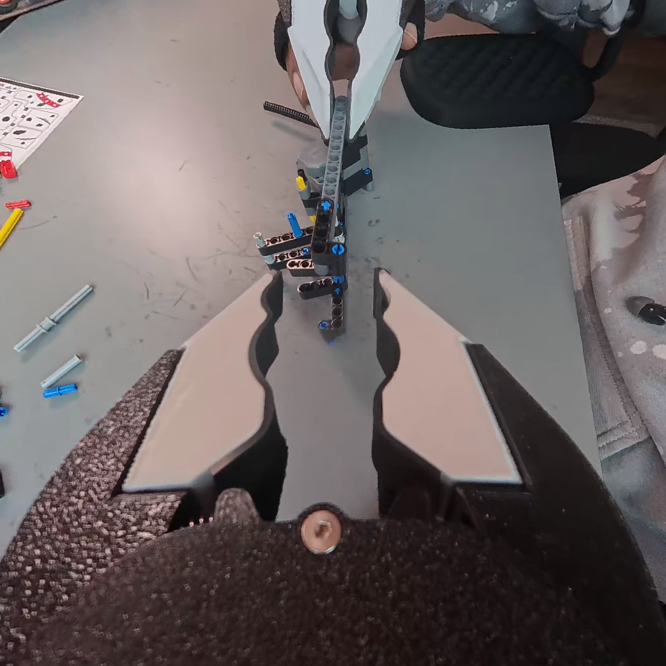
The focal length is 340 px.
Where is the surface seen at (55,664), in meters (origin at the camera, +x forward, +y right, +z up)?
(0.043, -0.032, -0.038)

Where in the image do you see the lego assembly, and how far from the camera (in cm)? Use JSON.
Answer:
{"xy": [329, 176], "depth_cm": 16.8}

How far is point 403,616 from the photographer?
0.046 meters

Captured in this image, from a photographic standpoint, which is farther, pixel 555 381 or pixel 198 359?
pixel 555 381

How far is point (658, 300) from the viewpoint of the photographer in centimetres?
20.0

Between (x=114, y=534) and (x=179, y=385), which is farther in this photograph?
(x=179, y=385)

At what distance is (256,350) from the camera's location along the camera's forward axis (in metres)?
0.096

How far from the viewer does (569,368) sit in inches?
8.85

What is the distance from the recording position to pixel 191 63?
34.1 centimetres

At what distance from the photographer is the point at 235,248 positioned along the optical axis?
257 mm

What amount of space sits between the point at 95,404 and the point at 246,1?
0.481 meters

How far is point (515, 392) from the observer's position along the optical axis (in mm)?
82

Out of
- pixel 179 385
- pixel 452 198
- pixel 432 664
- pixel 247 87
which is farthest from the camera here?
pixel 247 87

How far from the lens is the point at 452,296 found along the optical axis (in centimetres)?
24.5

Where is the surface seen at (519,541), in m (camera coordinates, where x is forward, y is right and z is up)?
(0.056, 0.030, -0.032)

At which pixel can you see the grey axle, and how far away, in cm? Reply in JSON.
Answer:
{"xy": [53, 318], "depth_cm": 22.6}

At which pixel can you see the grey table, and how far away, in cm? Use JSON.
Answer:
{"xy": [195, 123], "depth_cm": 30.7}

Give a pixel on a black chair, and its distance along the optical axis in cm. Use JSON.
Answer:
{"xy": [496, 79], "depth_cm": 31.2}

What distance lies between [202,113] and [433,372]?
0.348m

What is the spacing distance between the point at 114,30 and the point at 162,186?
249 mm

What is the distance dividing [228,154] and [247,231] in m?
0.088
